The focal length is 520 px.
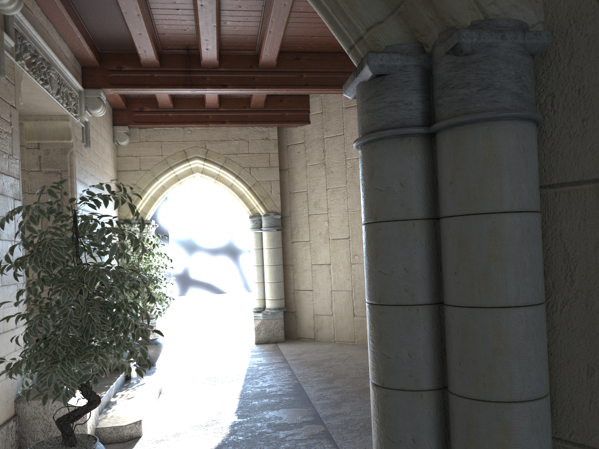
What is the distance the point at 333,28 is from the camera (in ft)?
4.85

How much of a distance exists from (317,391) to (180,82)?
11.0 ft

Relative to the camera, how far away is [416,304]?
1419 millimetres

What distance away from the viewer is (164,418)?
3935mm

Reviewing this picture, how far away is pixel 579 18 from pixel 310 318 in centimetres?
598

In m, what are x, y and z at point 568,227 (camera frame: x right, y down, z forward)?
(0.70, -0.05, 1.36)

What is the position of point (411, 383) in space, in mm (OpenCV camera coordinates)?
(303, 366, 1404)

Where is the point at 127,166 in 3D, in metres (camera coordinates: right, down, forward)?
(-2.24, -1.08, 6.76)

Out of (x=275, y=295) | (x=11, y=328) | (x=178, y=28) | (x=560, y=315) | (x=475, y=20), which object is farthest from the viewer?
(x=275, y=295)

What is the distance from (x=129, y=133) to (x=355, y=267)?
11.2 feet

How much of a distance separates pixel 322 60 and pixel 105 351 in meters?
4.07

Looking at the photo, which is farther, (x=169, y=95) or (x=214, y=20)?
(x=169, y=95)

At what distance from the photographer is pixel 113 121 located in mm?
6613

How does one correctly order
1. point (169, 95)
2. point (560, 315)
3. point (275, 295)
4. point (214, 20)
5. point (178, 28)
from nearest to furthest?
point (560, 315) < point (214, 20) < point (178, 28) < point (169, 95) < point (275, 295)

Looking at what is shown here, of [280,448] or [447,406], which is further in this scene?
[280,448]

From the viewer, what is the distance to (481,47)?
4.17 feet

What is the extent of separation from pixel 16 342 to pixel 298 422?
2033 mm

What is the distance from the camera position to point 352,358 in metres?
5.77

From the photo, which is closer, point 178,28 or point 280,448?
point 280,448

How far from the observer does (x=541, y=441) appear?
1.28 metres

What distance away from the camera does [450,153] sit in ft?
4.37

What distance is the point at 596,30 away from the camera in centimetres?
128

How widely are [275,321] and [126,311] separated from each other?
4435 mm
